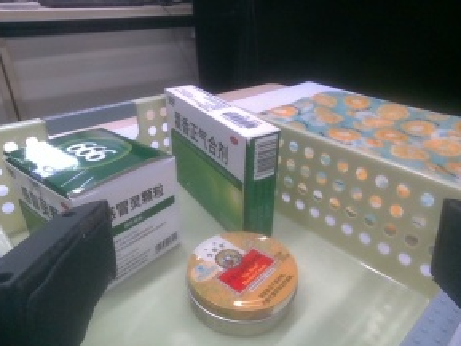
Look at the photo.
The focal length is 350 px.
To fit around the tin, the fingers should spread 6.7 cm.
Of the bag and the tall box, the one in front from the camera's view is the tall box.
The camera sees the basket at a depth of 26.0 cm.
